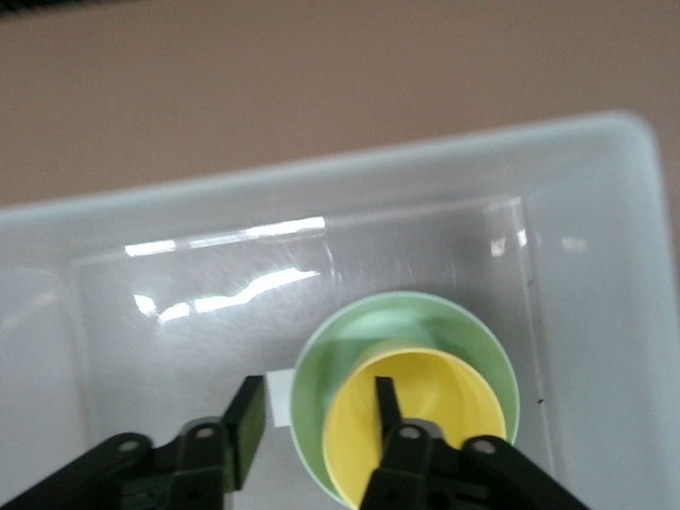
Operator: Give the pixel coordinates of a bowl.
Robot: column 405, row 320
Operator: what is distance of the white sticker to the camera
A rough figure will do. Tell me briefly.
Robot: 26 centimetres, roughly.
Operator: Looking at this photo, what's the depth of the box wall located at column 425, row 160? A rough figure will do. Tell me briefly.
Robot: Roughly 17 centimetres.
